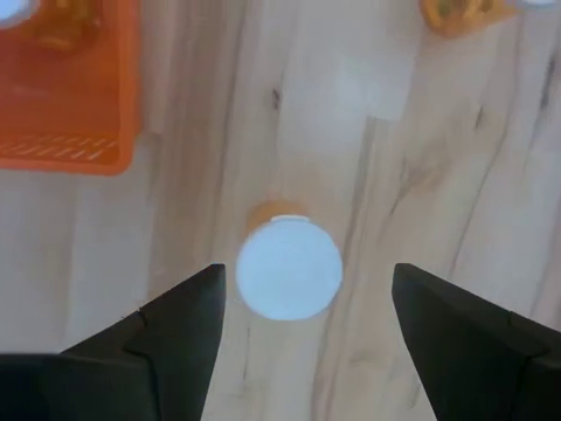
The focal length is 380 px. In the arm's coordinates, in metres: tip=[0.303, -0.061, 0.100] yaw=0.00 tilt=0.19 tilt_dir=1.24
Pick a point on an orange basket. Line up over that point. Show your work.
Orange basket: at (28, 129)
Going straight down, the gripper lands at: (294, 236)
Offset right in the picture ≈ -0.137 m
Offset up in the picture ≈ 0.046 m
Picture right, in the arm's axes = (cos(yaw), sin(yaw)) = (cos(0.00), sin(0.00)) = (1.000, 0.000)
Picture up, in the arm's axes = (-sin(yaw), cos(yaw)) = (0.000, 1.000)
Move = offset right · picture right + offset up · picture up = -0.137 · (1.000, 0.000) + 0.046 · (0.000, 1.000) = (-0.137, 0.046) m
New position = tip + move = (0.303, -0.061) + (-0.137, 0.046) = (0.166, -0.015) m
Distance to move = √((-0.137)² + 0.046²) = 0.145 m
Lined up before the move (within 0.02 m)? 0.145 ≥ 0.02, so no
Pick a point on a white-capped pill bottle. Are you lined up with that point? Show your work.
White-capped pill bottle: at (289, 271)
Going straight down, the gripper lands at: (294, 236)
Offset right in the picture ≈ -0.002 m
Offset up in the picture ≈ -0.015 m
Picture right, in the arm's axes = (cos(yaw), sin(yaw)) = (cos(0.00), sin(0.00)) = (1.000, 0.000)
Picture up, in the arm's axes = (-sin(yaw), cos(yaw)) = (0.000, 1.000)
Move = offset right · picture right + offset up · picture up = -0.002 · (1.000, 0.000) + (-0.015) · (0.000, 1.000) = (-0.002, -0.015) m
New position = tip + move = (0.303, -0.061) + (-0.002, -0.015) = (0.301, -0.076) m
Distance to move = √((-0.002)² + (-0.015)²) = 0.015 m
Lined up (within 0.02 m)? 0.015 < 0.02, so yes
